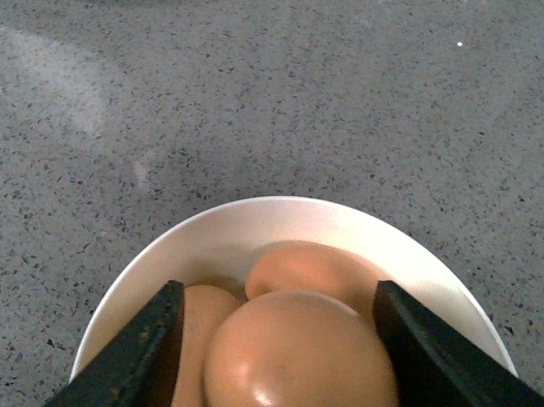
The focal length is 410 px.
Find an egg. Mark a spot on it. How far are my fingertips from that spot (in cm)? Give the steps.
Where the fingertips would meet: pixel (271, 292), depth ≈ 10.0 cm
Egg: pixel (298, 371), depth ≈ 7.0 cm
Ahead = object depth − fingertip depth = 7.0 − 10.0 = -3.0 cm
Right of the fingertips ≈ 0.2 cm
Down from the fingertips ≈ 0.7 cm
Straight-line distance = √(ahead² + right² + down²) = √((-3.0)² + 0.2² + 0.7²) = 3.1 cm
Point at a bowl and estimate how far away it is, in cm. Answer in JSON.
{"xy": [215, 246], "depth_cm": 13.1}
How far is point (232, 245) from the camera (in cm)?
13.3
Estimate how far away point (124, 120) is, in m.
0.211
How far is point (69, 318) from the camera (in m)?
0.155
